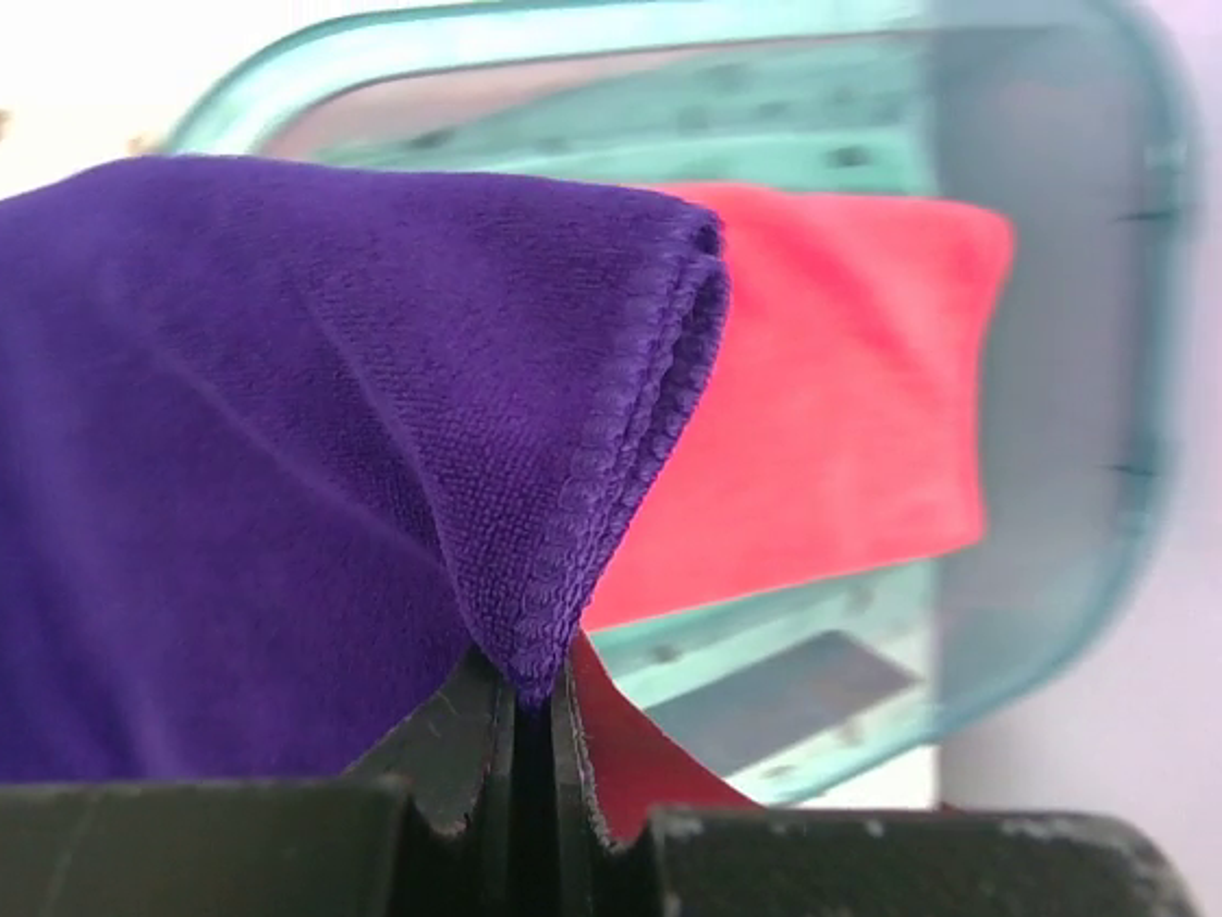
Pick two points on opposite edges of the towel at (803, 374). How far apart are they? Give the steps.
Physical size ≈ 15.7 cm
Edges: (782, 586), (822, 194)
Size in pixels = √((822 − 782)² + (586 − 194)²) = 394 px
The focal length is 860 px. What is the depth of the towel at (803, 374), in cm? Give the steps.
Distance from the camera = focal length × physical size ÷ size in pixels = 860 × 15.7 ÷ 394 = 34.3 cm
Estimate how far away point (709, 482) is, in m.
0.334
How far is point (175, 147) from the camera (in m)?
0.248
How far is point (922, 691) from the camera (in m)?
0.445
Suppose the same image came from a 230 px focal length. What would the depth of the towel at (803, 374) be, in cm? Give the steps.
Distance from the camera = focal length × physical size ÷ size in pixels = 230 × 15.7 ÷ 394 = 9.2 cm
